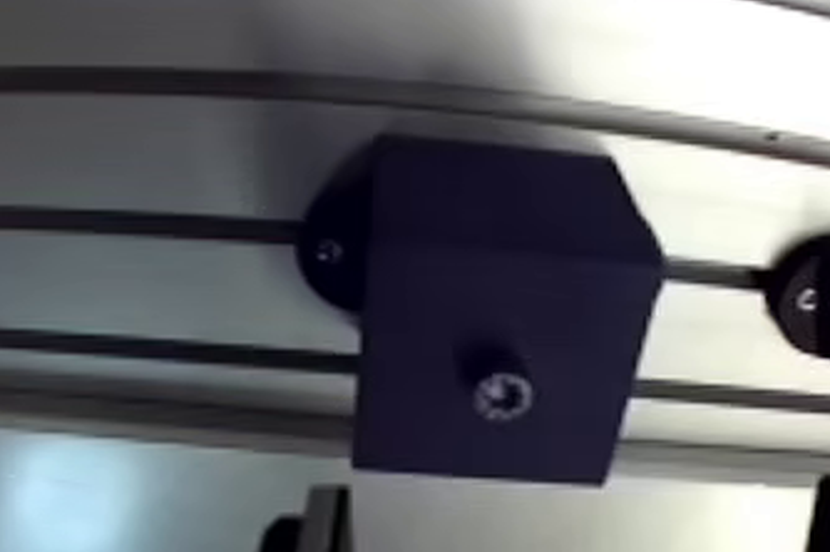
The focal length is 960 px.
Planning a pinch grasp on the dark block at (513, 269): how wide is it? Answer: 0.072 meters
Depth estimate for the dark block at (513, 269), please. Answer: 0.234 meters
